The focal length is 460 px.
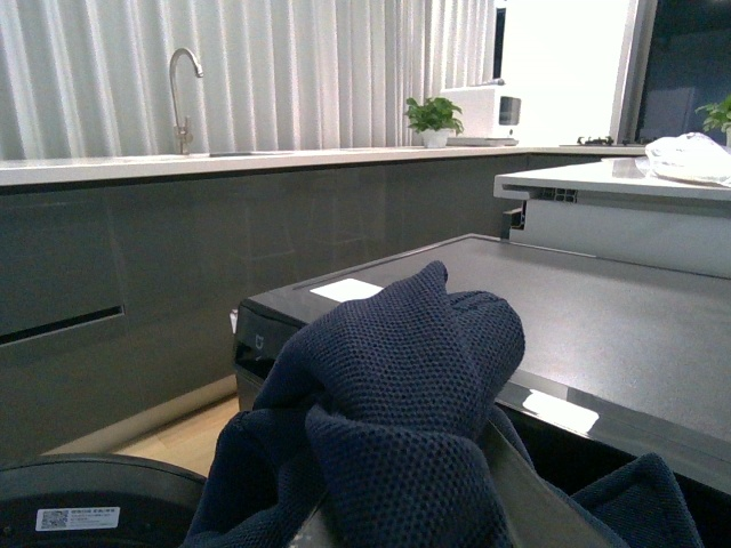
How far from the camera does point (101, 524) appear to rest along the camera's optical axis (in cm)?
44.1

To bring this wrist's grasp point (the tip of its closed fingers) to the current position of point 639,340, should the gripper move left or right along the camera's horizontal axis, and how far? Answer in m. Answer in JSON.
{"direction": "right", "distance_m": 0.254}

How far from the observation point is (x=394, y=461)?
59 millimetres

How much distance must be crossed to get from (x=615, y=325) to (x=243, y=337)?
0.404 meters

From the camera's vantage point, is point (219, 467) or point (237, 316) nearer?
point (219, 467)

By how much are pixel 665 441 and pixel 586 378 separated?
3.36 inches

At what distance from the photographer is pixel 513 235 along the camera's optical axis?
2.897 ft

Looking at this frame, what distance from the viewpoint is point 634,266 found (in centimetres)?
68.8

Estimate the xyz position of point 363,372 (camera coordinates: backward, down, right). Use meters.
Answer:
(-0.069, 0.014, 0.000)

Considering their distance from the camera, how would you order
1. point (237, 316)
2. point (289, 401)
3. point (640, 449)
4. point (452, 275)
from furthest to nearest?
1. point (452, 275)
2. point (237, 316)
3. point (640, 449)
4. point (289, 401)

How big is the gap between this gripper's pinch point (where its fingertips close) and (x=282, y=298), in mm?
441

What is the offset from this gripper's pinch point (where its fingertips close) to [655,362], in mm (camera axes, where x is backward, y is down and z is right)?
(-291, 50, 243)

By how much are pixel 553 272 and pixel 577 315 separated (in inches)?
6.96

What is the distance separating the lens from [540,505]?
0.062 metres

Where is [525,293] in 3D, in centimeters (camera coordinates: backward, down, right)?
(-57.0, 1.9, 20.1)

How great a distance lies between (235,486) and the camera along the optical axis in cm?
11.6

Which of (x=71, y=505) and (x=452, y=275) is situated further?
(x=452, y=275)

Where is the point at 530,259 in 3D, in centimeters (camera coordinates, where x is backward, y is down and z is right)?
(-72.7, -3.1, 26.4)

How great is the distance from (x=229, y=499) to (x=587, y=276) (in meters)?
0.632

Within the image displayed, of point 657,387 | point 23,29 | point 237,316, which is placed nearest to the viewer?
point 657,387

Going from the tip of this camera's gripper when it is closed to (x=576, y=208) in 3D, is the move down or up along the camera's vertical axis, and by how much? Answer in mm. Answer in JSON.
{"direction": "up", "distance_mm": 147}

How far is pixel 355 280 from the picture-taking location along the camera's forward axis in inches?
23.78

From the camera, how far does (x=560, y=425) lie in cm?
29.9

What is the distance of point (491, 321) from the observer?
8.0 cm

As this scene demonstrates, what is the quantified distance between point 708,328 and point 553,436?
28.6cm

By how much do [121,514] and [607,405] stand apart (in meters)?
0.455

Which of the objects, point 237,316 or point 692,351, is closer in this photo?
point 692,351
